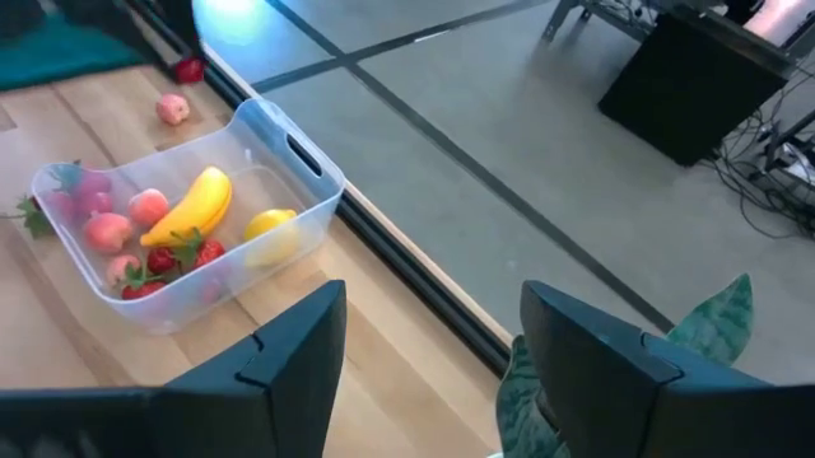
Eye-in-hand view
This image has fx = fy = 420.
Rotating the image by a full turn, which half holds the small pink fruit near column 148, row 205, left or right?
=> left
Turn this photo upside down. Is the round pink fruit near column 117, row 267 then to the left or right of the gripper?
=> right
